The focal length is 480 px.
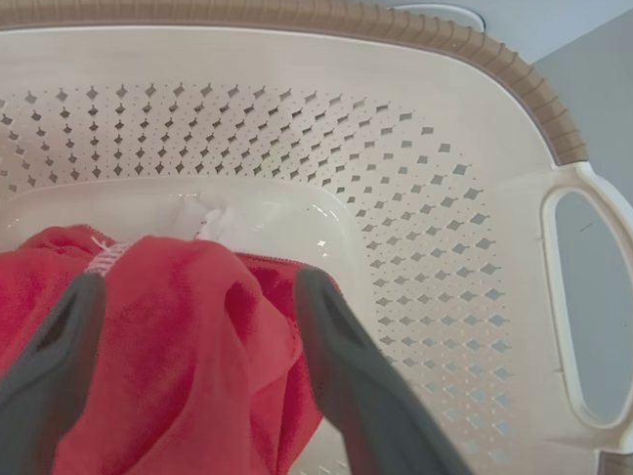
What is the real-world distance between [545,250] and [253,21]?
5.66 inches

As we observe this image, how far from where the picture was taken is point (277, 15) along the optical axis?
183 millimetres

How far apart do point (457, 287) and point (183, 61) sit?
0.159 m

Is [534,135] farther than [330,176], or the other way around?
[330,176]

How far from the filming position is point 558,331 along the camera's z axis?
20.6 cm

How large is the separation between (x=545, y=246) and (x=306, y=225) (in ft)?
0.439

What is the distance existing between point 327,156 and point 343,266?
0.067 m

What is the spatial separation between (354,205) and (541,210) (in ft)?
0.315

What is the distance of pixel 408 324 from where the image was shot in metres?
0.260

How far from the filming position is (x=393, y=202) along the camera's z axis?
0.257 meters

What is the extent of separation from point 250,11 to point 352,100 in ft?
0.213

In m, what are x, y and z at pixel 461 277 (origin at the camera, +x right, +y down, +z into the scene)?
(0.064, 0.019, 0.237)

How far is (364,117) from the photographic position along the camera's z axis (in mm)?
233

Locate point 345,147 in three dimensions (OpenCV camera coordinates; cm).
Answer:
(1.4, -4.6, 25.3)

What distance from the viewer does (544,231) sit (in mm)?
207

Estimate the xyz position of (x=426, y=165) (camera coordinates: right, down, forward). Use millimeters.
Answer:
(49, -33, 237)

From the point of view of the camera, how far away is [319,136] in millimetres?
252

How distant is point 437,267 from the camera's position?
0.805 feet

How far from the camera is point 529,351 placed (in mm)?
214
